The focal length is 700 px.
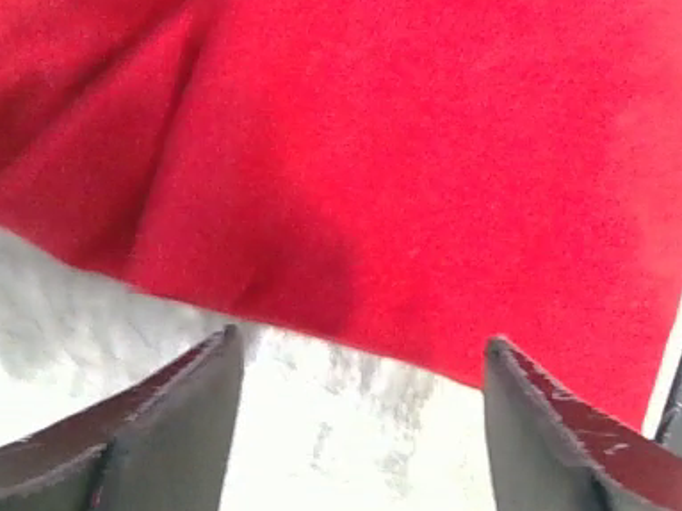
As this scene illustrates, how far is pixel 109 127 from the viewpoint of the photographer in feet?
0.57

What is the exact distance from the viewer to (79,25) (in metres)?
0.17

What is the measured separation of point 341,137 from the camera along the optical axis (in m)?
0.19

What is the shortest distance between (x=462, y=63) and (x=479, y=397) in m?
0.12

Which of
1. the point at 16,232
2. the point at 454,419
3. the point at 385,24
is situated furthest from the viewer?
the point at 454,419

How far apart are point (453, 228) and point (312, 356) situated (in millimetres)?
59

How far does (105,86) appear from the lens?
6.80 inches

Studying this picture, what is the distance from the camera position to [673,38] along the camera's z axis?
0.731ft

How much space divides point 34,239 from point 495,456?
0.393 feet

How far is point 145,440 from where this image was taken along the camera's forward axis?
0.09 meters

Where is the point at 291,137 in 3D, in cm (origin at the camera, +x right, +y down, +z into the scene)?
(-1.3, -3.1, 18.8)

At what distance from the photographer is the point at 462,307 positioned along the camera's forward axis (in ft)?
0.68

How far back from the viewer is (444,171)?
0.20 m

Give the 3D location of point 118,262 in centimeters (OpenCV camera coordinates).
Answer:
(-5.6, 0.2, 18.1)

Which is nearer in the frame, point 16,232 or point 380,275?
point 16,232

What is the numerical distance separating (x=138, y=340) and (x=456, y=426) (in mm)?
114

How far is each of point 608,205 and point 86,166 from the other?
6.07 inches

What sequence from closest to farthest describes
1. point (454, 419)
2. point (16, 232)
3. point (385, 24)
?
1. point (16, 232)
2. point (385, 24)
3. point (454, 419)

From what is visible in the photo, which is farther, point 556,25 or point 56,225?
point 556,25

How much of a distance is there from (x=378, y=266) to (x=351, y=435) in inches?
2.40

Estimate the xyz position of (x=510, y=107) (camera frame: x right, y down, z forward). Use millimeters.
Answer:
(51, -44, 206)

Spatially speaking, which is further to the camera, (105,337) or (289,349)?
(289,349)

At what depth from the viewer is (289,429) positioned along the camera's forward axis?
0.21 m
